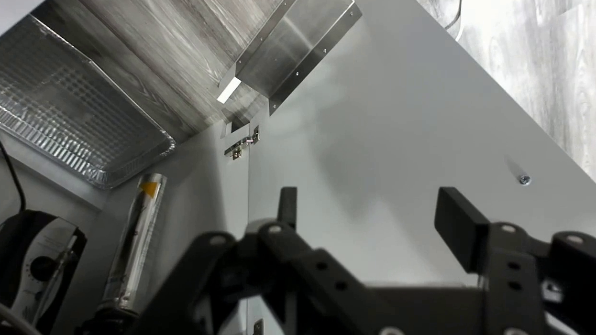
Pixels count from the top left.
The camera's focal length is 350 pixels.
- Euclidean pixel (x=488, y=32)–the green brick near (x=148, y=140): green brick not found
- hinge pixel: (x=240, y=145)
